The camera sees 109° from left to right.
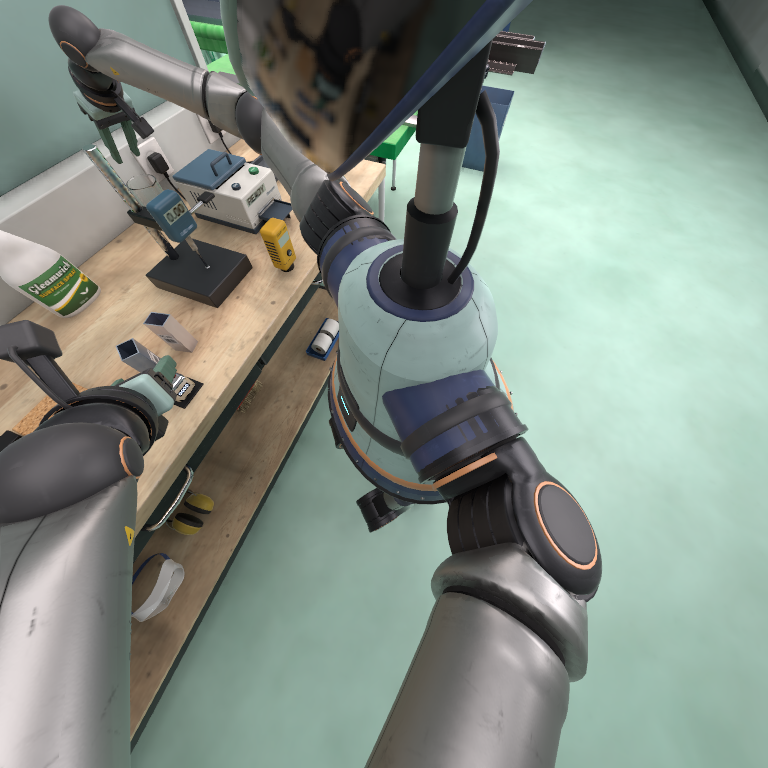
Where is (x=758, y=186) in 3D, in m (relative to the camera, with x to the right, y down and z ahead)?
(3.374, -1.779, 2.457)

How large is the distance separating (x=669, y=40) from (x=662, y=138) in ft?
11.47

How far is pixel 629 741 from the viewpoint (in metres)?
0.93

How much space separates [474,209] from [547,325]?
1219mm

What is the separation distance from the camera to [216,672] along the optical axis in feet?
3.24

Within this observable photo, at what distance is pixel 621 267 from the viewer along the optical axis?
6.432ft

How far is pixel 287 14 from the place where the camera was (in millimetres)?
55

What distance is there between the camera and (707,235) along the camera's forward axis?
213.7 cm

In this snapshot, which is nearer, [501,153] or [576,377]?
[576,377]

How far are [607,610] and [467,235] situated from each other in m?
2.29

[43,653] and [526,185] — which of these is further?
[526,185]

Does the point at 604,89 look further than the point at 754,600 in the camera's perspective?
Yes

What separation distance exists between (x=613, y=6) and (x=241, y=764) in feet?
34.08

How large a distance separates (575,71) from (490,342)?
5.83 meters

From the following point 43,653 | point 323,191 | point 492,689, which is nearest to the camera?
point 43,653

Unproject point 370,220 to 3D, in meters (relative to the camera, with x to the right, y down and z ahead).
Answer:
(-0.017, -0.212, 0.353)

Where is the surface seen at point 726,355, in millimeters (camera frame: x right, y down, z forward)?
(2055, -171, 1636)

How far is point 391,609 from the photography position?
107.5cm

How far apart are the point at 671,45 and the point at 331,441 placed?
25.093 ft

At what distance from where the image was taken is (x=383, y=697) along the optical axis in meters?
0.96

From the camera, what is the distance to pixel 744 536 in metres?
1.21

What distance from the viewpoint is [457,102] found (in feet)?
0.42

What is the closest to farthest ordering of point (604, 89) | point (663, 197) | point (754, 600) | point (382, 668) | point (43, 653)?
point (43, 653), point (382, 668), point (754, 600), point (663, 197), point (604, 89)
